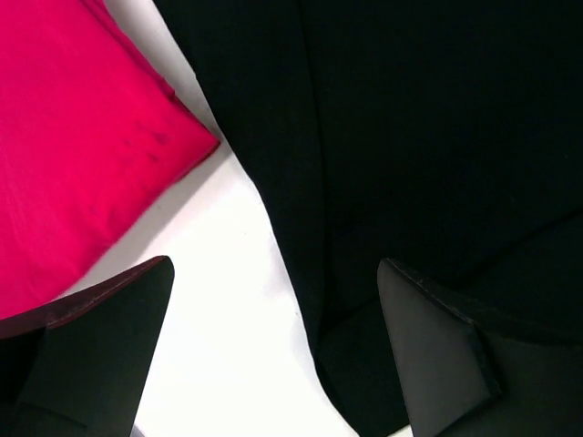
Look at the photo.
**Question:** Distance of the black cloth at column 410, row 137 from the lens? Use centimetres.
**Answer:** 24.8 centimetres or so.

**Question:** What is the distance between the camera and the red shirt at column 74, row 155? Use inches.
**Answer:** Roughly 9.4 inches from the viewpoint.

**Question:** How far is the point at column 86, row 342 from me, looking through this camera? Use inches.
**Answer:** The camera is 3.4 inches from the point at column 86, row 342.

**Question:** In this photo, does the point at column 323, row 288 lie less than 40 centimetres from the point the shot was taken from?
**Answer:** Yes

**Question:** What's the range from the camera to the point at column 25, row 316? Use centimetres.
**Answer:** Maybe 8.5 centimetres.

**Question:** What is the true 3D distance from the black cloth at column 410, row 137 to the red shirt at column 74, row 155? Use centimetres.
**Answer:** Roughly 23.2 centimetres in a straight line.

